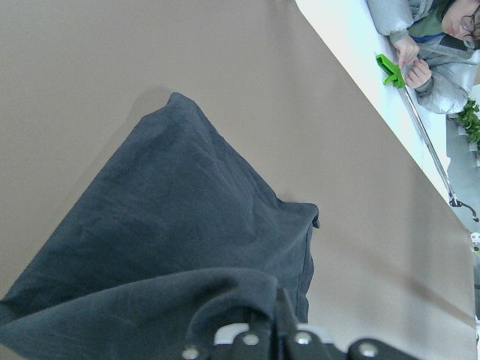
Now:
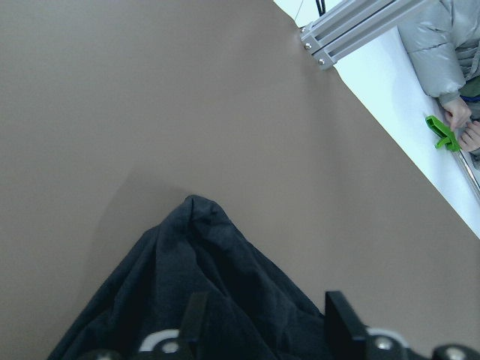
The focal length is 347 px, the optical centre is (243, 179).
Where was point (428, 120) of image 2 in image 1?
[378, 58]
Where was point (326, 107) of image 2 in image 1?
[285, 32]
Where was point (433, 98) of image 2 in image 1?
[385, 36]
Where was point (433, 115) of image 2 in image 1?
[382, 53]
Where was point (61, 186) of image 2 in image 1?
[73, 75]
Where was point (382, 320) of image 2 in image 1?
[326, 210]
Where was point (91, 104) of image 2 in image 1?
[89, 11]
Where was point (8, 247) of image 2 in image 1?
[40, 116]
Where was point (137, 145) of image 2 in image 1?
[129, 48]
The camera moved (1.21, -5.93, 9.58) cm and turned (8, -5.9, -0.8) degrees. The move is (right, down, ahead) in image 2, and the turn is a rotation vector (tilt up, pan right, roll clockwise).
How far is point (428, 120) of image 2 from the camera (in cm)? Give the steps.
Match in image 1: (378, 58)
Lens distortion: small
Corrected for the turn = (378, 58) rotated by (-8, 5.9, 0.8) degrees = (416, 108)
Disparity in x = 416 - 428 = -12 px
Pixels from centre = 416 - 243 = 173 px
Depth = (focal length * move right - pixels from centre * move ahead) / disparity = (347 * 1.21 - 173 * 9.58) / (-12) = (419.87 - 1657.34) / (-12) = -1237.47 / (-12) = 103.1 cm
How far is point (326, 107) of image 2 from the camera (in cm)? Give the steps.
Match in image 1: (285, 32)
Lens distortion: small
Corrected for the turn = (285, 32) rotated by (-8, 5.9, 0.8) degrees = (321, 85)
Disparity in y = 85 - 107 = -22 px
Pixels from centre = 85 - 179 = -94 px
Depth = (focal length * move down - pixels from centre * move ahead) / disparity = (347 * (-5.93) - (-94) * 9.58) / (-22) = (-2057.71 - (-900.52)) / (-22) = -1157.19 / (-22) = 52.6 cm
